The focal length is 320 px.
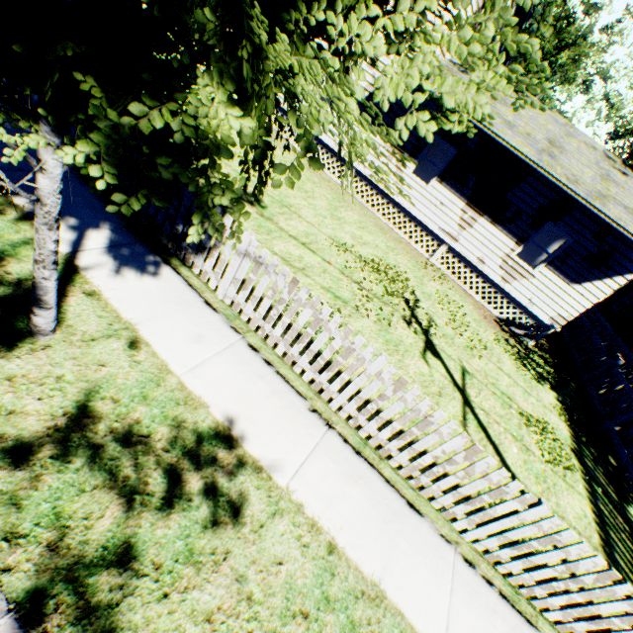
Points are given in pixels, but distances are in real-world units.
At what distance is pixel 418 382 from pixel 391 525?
3.16 meters

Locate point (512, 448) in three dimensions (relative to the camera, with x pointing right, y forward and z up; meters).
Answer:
(4.15, 6.68, -2.79)

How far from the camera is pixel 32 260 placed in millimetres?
3768

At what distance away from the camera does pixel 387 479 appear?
431cm

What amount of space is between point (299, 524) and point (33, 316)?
3359 mm

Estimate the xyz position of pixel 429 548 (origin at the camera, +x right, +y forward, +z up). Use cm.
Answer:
(140, 393, -288)

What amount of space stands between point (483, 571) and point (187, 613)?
12.1 ft

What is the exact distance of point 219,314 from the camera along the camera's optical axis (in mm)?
4770

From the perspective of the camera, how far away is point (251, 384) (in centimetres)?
421

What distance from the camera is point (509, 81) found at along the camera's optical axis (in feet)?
5.29

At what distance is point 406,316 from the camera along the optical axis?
8.24 m

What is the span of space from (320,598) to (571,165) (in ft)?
44.7

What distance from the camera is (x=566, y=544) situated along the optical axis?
3.73 metres

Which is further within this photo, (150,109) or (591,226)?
(591,226)

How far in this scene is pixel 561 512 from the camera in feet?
19.8

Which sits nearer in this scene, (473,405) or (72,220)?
(72,220)

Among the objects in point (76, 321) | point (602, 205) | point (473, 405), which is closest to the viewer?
point (76, 321)

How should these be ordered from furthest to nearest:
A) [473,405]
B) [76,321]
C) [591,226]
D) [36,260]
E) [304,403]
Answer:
[591,226]
[473,405]
[304,403]
[76,321]
[36,260]

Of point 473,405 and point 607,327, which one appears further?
point 607,327

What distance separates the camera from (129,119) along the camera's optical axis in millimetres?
1305

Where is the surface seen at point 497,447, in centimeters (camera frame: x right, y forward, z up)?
(365, 640, -265)

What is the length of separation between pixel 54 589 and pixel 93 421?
1232 mm

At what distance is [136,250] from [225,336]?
1.92 meters
